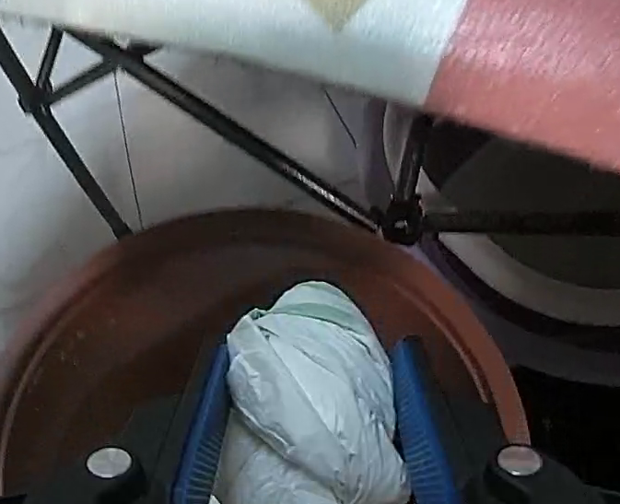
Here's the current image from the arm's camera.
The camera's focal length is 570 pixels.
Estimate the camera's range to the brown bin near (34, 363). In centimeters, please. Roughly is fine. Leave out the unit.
27
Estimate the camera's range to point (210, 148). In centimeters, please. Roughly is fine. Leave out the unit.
77
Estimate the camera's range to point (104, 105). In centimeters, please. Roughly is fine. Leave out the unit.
85
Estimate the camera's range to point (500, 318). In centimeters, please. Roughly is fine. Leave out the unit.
40
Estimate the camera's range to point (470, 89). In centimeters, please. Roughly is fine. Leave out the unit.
11
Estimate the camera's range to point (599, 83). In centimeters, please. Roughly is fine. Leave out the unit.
11
